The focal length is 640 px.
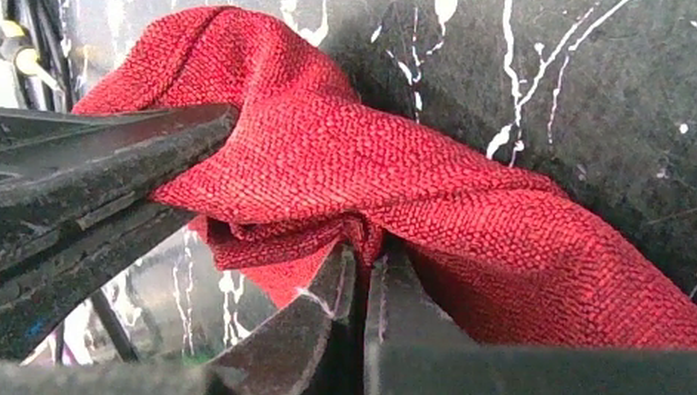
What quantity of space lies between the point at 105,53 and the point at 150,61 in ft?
0.658

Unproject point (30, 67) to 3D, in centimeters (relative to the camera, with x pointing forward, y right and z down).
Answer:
(38.3, -18.3, -7.6)

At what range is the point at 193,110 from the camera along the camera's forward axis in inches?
5.06

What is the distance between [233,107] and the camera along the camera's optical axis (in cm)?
13.0

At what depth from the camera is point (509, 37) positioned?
0.115 metres

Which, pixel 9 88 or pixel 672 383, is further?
pixel 9 88

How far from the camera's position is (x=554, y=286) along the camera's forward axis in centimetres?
9.8

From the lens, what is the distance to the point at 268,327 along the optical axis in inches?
3.72

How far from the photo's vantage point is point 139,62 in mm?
135

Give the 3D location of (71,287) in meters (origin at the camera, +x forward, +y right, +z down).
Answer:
(0.109, -0.045, 0.015)

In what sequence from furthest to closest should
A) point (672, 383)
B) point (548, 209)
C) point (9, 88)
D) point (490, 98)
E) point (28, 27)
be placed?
point (9, 88) → point (28, 27) → point (490, 98) → point (548, 209) → point (672, 383)

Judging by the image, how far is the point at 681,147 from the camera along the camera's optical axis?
3.65 inches

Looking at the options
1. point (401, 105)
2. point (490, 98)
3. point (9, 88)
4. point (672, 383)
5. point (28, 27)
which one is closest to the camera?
point (672, 383)

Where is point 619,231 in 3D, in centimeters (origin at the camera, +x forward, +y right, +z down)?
(10.5, 4.6, 0.6)

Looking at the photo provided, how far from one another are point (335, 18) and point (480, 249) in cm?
7.9

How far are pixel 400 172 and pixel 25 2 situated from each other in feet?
1.177

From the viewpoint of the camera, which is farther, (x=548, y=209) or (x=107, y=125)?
(x=107, y=125)

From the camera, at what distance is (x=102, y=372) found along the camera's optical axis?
35 mm

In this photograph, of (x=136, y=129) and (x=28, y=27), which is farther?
(x=28, y=27)

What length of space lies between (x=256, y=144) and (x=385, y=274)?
0.109 ft

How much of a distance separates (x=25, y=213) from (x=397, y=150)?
0.059 metres

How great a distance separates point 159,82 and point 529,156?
75mm

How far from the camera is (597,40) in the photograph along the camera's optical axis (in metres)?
0.100
